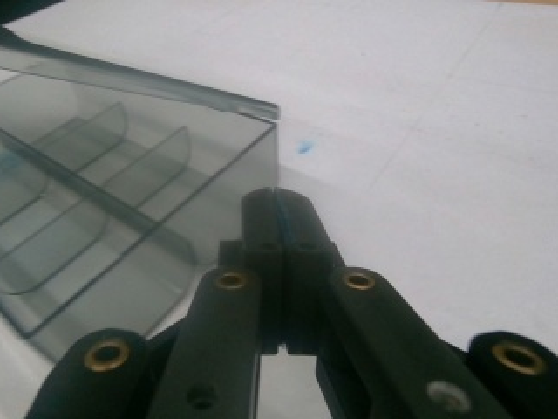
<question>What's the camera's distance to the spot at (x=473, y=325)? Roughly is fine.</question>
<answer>6 in</answer>
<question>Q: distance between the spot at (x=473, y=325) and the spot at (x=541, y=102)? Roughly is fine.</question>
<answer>7 in</answer>
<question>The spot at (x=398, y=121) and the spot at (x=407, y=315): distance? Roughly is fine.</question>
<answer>8 in</answer>
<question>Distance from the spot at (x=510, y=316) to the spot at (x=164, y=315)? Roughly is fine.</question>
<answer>5 in</answer>
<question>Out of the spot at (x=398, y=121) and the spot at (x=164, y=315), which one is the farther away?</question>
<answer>the spot at (x=398, y=121)</answer>
